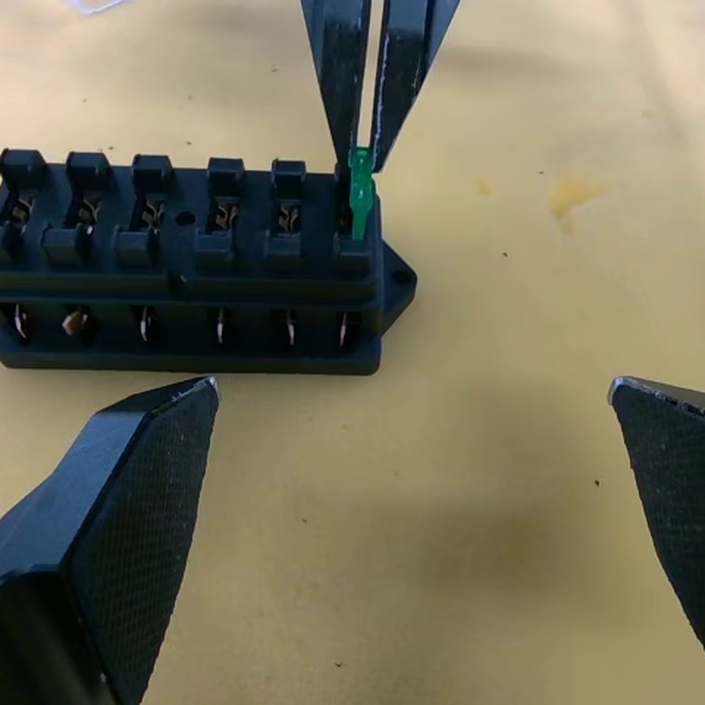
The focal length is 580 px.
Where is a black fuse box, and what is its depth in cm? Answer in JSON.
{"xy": [146, 265], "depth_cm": 11.9}
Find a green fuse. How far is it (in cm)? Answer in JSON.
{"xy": [362, 157], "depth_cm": 12.0}
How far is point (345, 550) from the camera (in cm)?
11.6
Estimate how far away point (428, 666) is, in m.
0.106
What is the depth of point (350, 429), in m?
0.132
